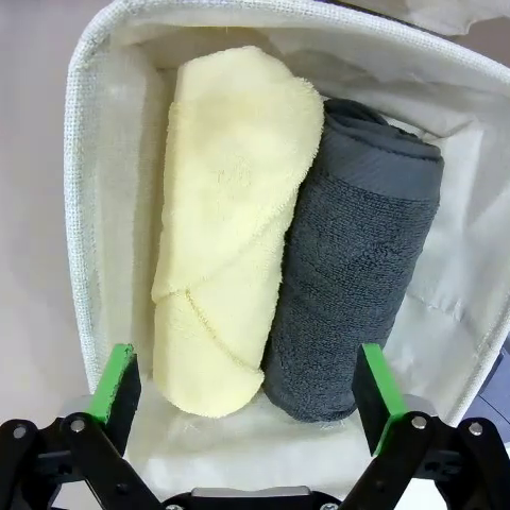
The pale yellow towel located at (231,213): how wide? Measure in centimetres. It measures about 6.6 cm.
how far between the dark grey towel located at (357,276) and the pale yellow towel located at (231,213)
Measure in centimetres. They're about 7.6 cm apart.
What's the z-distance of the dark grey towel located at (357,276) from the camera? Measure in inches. Looks like 8.0 in.
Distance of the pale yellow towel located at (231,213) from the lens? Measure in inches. Maybe 7.3 in.
